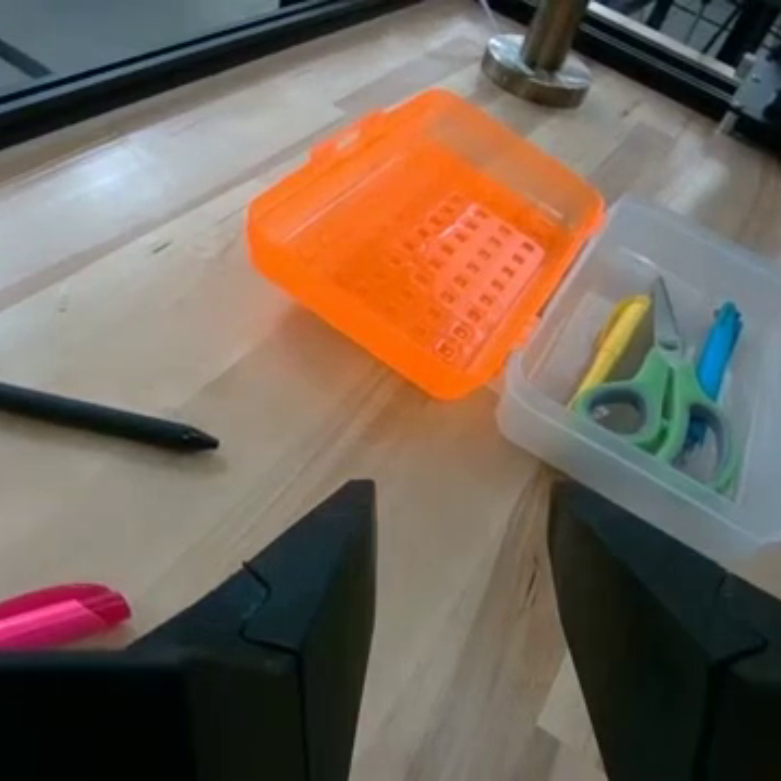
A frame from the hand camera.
Should I tell a person facing the camera to turn to their left from the blue pen @ x=714, y=356 to find the orange lid @ x=430, y=220?
=> No
Trimming the picture strip by strip from its bottom, does the blue pen @ x=714, y=356 survive longer than the orange lid @ x=430, y=220?
=> No
Seen from the camera, does reaching the green-handled scissors @ x=667, y=398 from its left put the hand between the orange lid @ x=430, y=220 and the green-handled scissors @ x=667, y=398?
=> Yes
